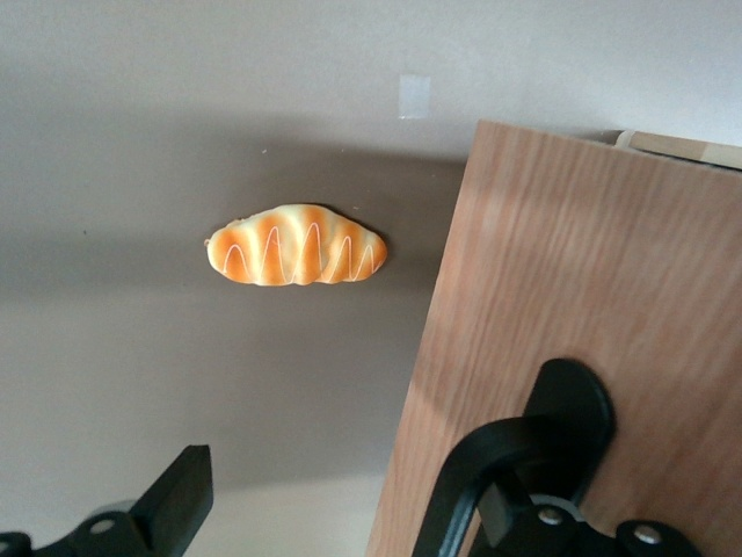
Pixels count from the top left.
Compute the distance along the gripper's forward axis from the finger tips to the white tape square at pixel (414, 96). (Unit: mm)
about 206 millimeters

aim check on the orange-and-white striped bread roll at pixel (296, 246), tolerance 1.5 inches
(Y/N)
N

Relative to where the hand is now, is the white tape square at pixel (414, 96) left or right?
right

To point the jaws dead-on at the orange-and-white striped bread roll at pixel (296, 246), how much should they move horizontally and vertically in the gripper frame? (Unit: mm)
left by 43 millimeters, then up by 53 millimeters

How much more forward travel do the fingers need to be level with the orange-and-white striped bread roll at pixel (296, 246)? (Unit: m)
about 0.171 meters

